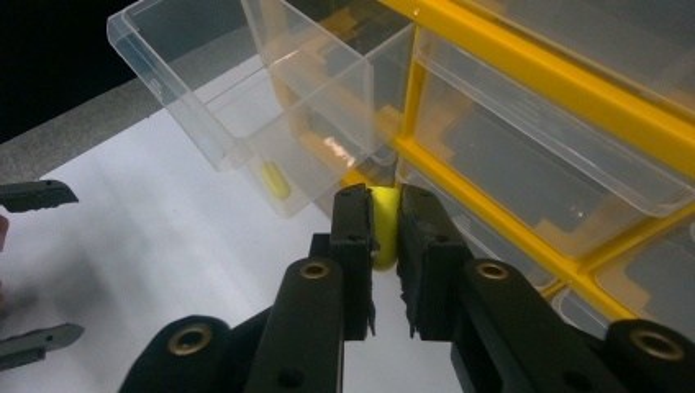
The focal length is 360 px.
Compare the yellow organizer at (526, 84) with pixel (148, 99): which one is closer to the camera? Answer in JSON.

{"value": "yellow organizer at (526, 84)"}

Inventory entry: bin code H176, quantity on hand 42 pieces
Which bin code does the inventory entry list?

The bin code listed is H176.

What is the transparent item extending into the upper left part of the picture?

It is a clear plastic drawer that has been pulled open.

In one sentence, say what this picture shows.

A black gripper holds a small yellow object beside a yellow-framed storage unit with clear plastic drawers, one of which is pulled open.

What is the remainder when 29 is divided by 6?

5

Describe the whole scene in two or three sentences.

A black two-jawed gripper reaches in from the bottom of the view, holding a small yellow object above a white surface. On the right is a yellow-framed unit with clear plastic drawers, and one drawer is pulled out toward the upper left with a small yellow item visible in it. Parts of another dark gripper show at the left edge, and the top left corner is black.

